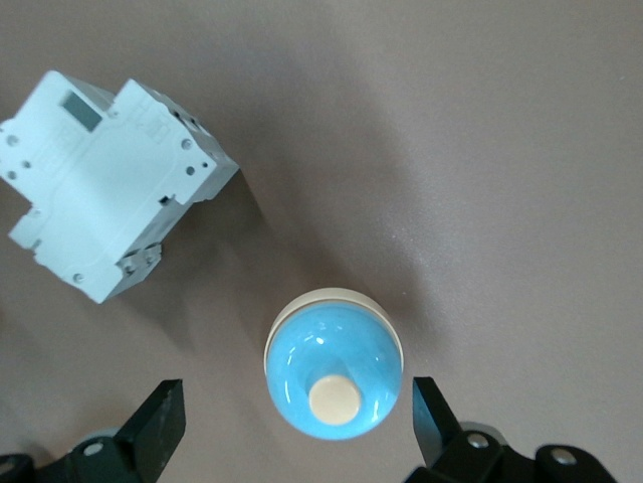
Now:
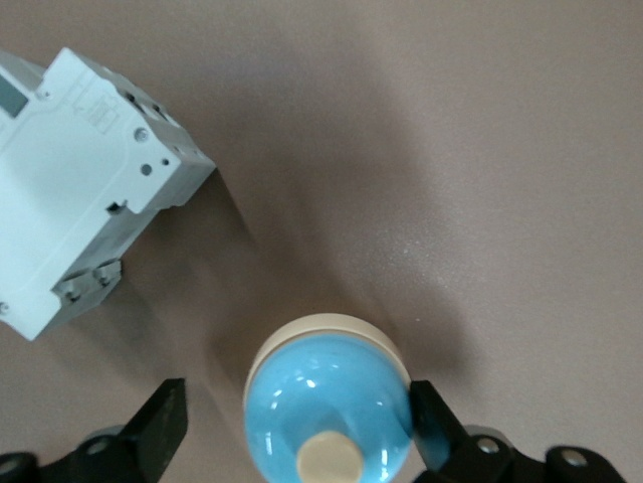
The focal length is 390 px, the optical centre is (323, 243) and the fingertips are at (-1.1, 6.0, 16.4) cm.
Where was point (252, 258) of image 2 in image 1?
[268, 242]
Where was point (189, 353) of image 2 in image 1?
[217, 320]
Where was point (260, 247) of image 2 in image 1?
[275, 233]
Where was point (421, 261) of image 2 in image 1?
[406, 244]
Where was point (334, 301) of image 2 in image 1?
[335, 277]
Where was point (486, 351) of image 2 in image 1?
[461, 319]
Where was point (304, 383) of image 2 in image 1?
[314, 341]
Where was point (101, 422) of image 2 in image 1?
[145, 378]
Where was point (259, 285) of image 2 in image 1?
[274, 264]
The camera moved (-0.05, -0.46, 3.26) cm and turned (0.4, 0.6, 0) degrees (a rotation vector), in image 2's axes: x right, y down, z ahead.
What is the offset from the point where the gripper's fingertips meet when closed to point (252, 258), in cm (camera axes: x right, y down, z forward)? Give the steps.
Same point in image 1: (268, 242)
Lens distortion: small
Corrected for the turn = (268, 242) rotated by (-0.4, -0.6, 0) degrees = (264, 245)
Parallax in y = 245 - 258 = -13 px
Pixels from centre = 245 - 243 = 2 px
Depth = (focal length * move down - pixels from centre * move ahead) / parallax = (390 * (-0.46) - 2 * 3.26) / (-13) = (-179.4 - 6.52) / (-13) = -185.92 / (-13) = 14.3 cm
Right of the camera = (x - centre x) * depth / focal length = (252 - 323) * 14.3 / 390 = -2.6 cm
Down from the camera = (y - centre y) * depth / focal length = (258 - 243) * 14.3 / 390 = 0.6 cm
Offset = (right, down, depth) - fingertips = (-2.6, 0.6, 14.3) - (-1.1, 6.0, 16.4) = (-1.5, -5.4, -2.1) cm
Between the fingers? no
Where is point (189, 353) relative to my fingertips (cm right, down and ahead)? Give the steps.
Same point in image 1: (217, 320)
Lens distortion: small
Corrected for the turn = (217, 320) rotated by (-0.4, -0.6, 0) degrees = (212, 323)
Parallax in y = 323 - 353 = -30 px
Pixels from centre = 323 - 243 = 80 px
Depth = (focal length * move down - pixels from centre * move ahead) / parallax = (390 * (-0.46) - 80 * 3.26) / (-30) = (-179.4 - 260.8) / (-30) = -440.2 / (-30) = 14.7 cm
Right of the camera = (x - centre x) * depth / focal length = (189 - 323) * 14.7 / 390 = -5.1 cm
Down from the camera = (y - centre y) * depth / focal length = (353 - 243) * 14.7 / 390 = 4.1 cm
Offset = (right, down, depth) - fingertips = (-5.1, 4.1, 14.7) - (-1.1, 6.0, 16.4) = (-4.0, -1.9, -1.7) cm
Between the fingers? no
